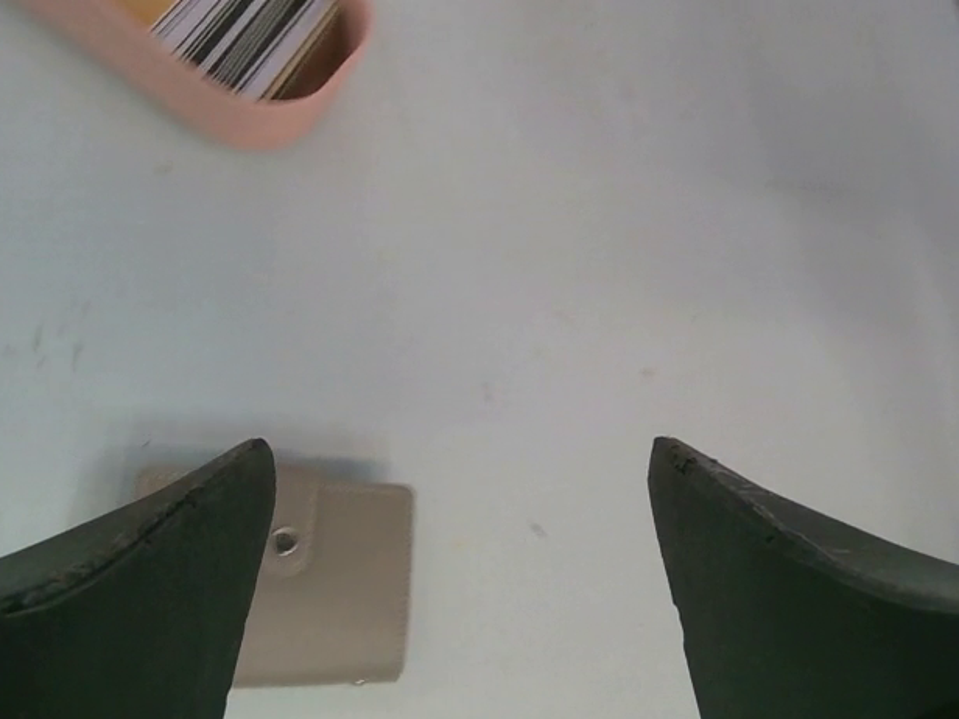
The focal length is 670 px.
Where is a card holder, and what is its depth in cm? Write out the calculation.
Pixel: (329, 615)
Edge pixels: (316, 683), (353, 483)
Apparent span = sqrt((353 - 316)^2 + (683 - 483)^2) = 203 px
Actual span ≈ 7.4 cm
Depth = focal length * actual span / apparent span = 670 * 7.4 / 203 = 24.4 cm
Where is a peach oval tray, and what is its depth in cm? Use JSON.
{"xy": [246, 123], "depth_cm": 27.9}
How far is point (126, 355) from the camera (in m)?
0.260
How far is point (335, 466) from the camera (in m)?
0.286
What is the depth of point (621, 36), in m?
0.445
